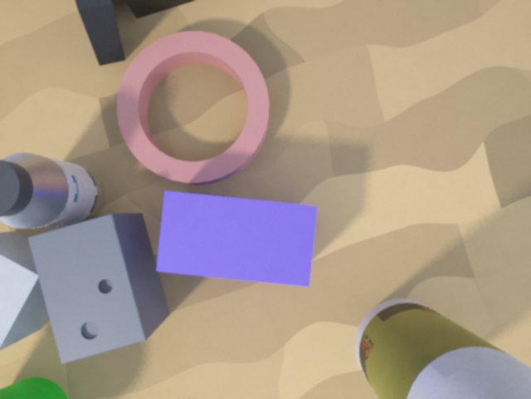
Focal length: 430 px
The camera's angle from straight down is 2°.
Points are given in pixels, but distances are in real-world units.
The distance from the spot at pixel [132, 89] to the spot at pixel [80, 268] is 5 inches.
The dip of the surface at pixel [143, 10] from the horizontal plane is 90°.
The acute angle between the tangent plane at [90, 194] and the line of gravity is 0°.
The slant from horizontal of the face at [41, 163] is 66°.
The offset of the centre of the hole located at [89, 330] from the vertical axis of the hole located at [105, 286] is 1 inch.
